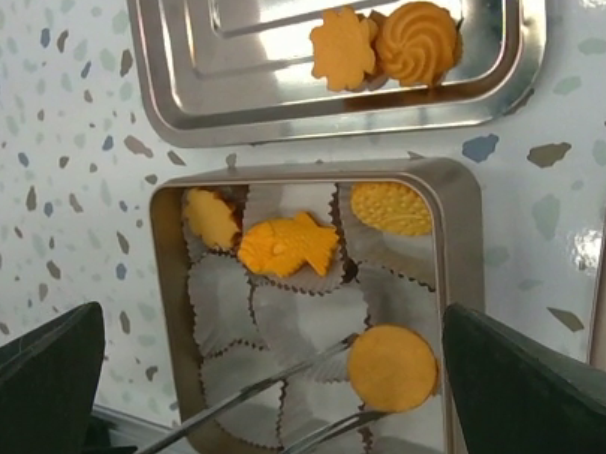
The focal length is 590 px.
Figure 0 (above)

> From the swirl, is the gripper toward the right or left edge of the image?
left
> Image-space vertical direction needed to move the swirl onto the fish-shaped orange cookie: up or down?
down
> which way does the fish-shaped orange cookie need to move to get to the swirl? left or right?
right
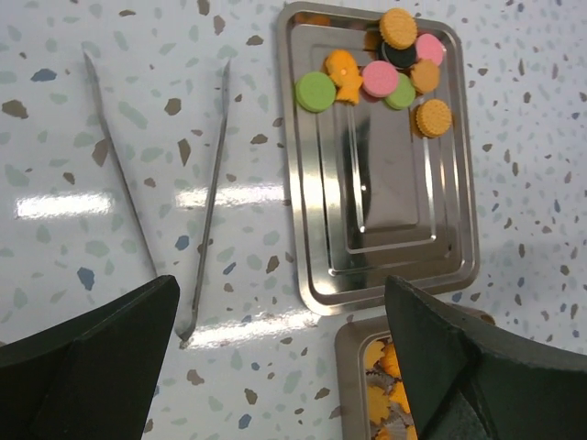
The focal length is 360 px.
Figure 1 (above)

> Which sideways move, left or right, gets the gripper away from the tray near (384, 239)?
left
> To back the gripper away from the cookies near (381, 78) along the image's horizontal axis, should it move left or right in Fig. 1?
left
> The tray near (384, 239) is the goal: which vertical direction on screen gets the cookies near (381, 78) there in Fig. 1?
down
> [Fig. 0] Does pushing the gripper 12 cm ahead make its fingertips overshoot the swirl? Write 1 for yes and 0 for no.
0
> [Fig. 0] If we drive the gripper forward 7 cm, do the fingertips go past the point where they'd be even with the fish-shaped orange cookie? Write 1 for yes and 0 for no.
0
